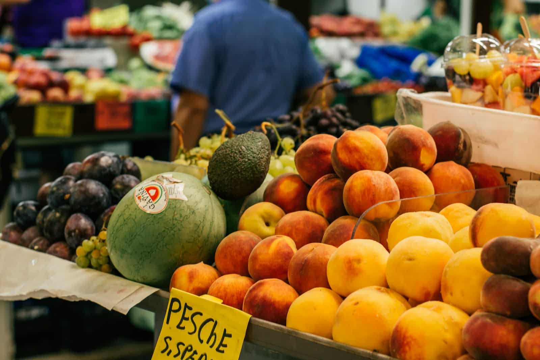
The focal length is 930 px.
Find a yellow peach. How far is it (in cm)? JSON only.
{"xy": [369, 318], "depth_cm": 106.8}
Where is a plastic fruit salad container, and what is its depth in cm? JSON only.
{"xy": [475, 70], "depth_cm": 145.1}
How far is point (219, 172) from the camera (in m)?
1.35
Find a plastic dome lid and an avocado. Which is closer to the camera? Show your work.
Plastic dome lid: at (470, 48), depth ≈ 148.1 cm
Avocado: at (240, 165), depth ≈ 134.4 cm
Compare the depths: 134.4 < 148.1
Answer: avocado
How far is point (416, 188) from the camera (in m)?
1.25
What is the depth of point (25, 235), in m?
1.49
